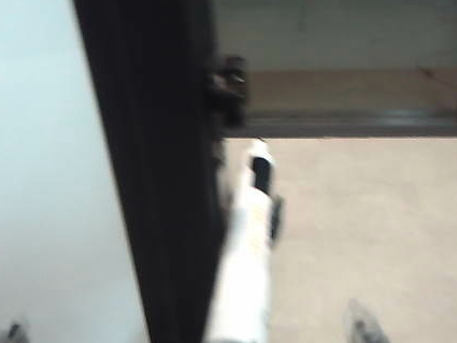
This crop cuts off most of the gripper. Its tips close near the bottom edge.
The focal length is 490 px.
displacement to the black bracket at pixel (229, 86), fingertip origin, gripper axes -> 0.6 centimetres to the right / 2.1 centimetres up / 6.7 centimetres forward
